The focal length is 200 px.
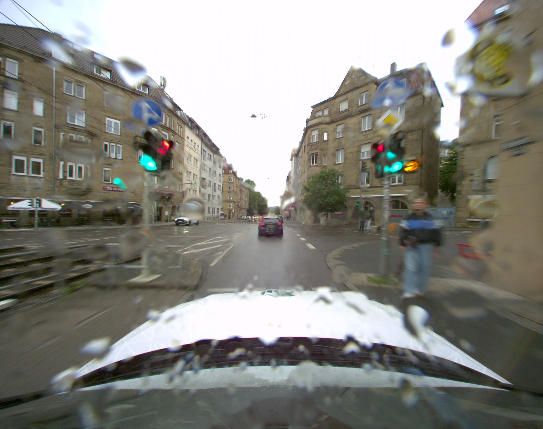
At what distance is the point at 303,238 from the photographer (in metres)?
12.4

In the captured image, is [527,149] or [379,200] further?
[379,200]

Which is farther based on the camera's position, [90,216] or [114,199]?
[114,199]

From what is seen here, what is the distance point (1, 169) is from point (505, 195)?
37.5 meters

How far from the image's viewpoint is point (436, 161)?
2680cm

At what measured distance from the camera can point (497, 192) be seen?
3.81 metres

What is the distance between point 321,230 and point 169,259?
14.0 metres

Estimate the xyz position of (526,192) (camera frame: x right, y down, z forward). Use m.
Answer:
(4.14, -0.34, 3.35)

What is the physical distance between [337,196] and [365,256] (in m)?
16.3

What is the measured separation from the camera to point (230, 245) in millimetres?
9824

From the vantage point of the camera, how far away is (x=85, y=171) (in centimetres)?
2537

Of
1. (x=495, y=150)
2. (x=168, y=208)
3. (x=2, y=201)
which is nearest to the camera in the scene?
(x=495, y=150)

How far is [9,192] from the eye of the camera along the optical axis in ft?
71.1

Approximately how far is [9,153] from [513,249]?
37820mm

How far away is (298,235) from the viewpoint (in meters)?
14.2

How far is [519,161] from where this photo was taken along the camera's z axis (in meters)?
3.48

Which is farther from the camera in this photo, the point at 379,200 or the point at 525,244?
the point at 379,200

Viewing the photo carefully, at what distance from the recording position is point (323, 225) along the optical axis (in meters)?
24.4

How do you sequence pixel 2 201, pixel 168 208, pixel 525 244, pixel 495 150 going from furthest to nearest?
pixel 168 208 > pixel 2 201 > pixel 495 150 > pixel 525 244

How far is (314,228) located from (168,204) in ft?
84.1

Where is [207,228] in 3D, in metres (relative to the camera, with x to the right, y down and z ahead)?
(-7.21, 1.62, 21.74)

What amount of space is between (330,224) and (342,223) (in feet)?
6.41

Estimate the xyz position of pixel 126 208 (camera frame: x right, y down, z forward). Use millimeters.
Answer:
(-18869, -597, 25659)
